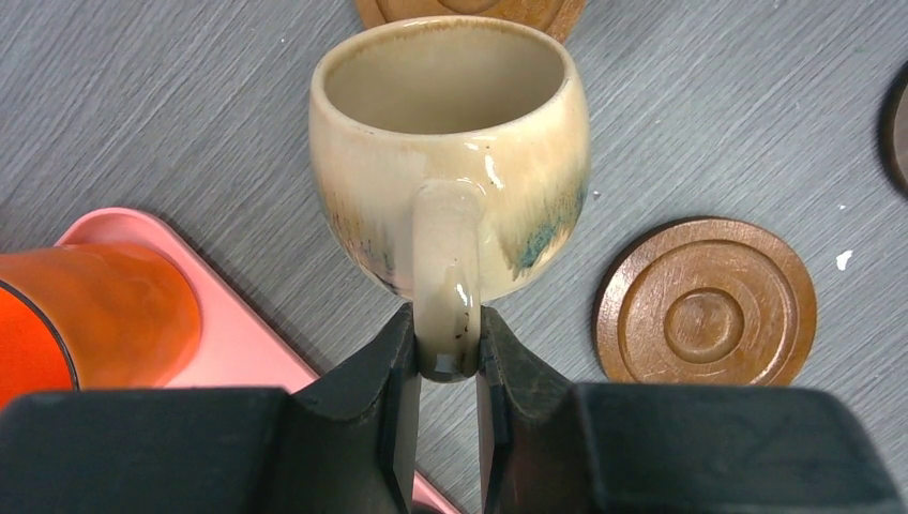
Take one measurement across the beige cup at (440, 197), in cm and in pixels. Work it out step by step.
Actual span ≈ 8.5 cm
Edges: (328, 218), (589, 171)
Apparent span = √((589 - 328)² + (218 - 171)²) = 265 px
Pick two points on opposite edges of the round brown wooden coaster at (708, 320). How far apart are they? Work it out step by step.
Actual span ≈ 10.6 cm
Edges: (600, 298), (814, 303)
Apparent span = √((814 - 600)² + (303 - 298)²) = 214 px
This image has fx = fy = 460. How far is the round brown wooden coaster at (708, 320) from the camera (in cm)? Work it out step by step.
Distance = focal length × actual span / apparent span = 460 × 10.6 / 214 = 22.8 cm
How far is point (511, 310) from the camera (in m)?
0.24
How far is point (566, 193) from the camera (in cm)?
14.5
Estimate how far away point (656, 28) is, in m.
0.22
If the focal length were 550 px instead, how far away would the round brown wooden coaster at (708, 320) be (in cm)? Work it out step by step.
Distance = focal length × actual span / apparent span = 550 × 10.6 / 214 = 27.2 cm
